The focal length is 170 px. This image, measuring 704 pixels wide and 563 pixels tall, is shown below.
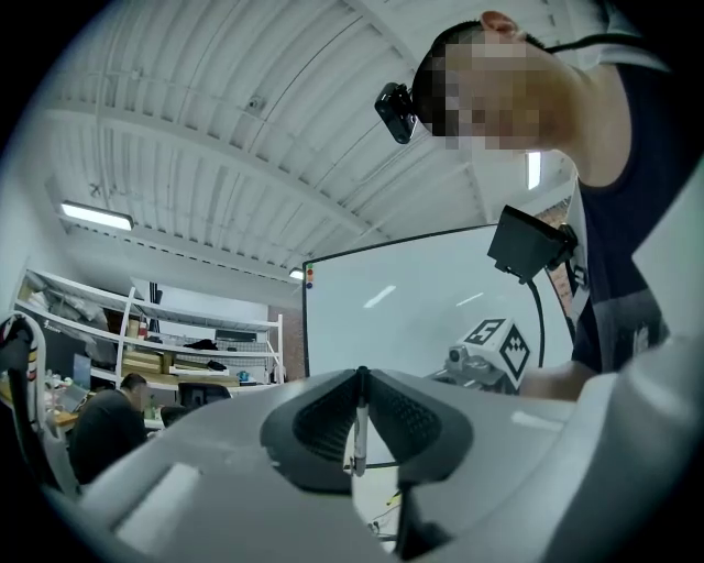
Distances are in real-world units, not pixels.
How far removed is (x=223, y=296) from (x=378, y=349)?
303.8 centimetres

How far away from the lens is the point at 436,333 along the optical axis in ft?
1.85

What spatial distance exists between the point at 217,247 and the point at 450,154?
3.17 metres

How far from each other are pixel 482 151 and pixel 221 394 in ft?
9.06

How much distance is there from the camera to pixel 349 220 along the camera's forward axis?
183.7cm

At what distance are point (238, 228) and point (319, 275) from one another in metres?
1.82

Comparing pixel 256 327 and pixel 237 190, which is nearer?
pixel 237 190

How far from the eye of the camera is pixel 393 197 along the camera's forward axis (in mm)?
1800

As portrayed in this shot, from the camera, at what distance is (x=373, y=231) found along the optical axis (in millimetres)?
2210

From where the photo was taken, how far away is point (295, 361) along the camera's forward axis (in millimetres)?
4076

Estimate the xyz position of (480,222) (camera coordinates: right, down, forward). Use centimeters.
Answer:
(203.7, -106.6, 231.1)

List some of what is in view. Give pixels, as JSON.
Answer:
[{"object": "marker", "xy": [358, 423]}]

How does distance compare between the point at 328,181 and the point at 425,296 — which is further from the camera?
the point at 328,181

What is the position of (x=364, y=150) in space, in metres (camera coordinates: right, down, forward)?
(0.063, -1.250, 1.272)

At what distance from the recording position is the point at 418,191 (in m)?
1.70

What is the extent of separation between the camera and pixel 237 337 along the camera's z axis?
7.473 ft

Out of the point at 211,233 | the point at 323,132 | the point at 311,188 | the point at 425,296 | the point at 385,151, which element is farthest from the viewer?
the point at 211,233

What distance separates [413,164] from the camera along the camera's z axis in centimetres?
143.4
